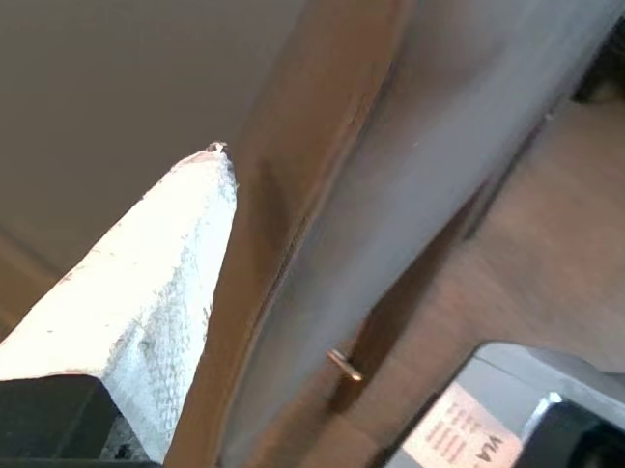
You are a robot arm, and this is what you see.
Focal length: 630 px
- Is pixel 1,409 nearer the camera than pixel 188,64, or is it the reverse?
- pixel 1,409
- how far is it pixel 455,453 to pixel 13,378
- ~0.61m
- How far is pixel 455,453 from me, looking through this camera?
- ~0.63m
- Distance, pixel 318,91 to pixel 1,409?
- ~0.08m
- Which is closer: pixel 415,48, pixel 13,378?
- pixel 13,378
